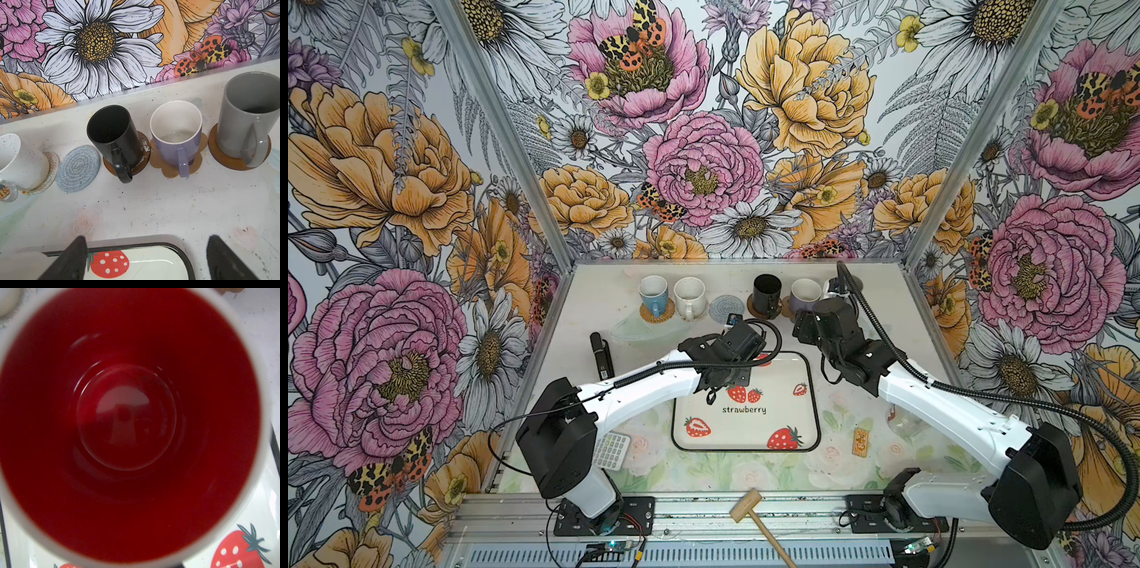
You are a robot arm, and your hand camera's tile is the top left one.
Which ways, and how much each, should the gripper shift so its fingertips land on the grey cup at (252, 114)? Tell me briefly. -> 0.139 m right, 0.026 m up and 0.150 m forward, gripper frame.
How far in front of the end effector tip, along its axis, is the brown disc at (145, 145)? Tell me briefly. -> The brown disc at (145, 145): 0.271 m.
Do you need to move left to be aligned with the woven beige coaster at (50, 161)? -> Yes
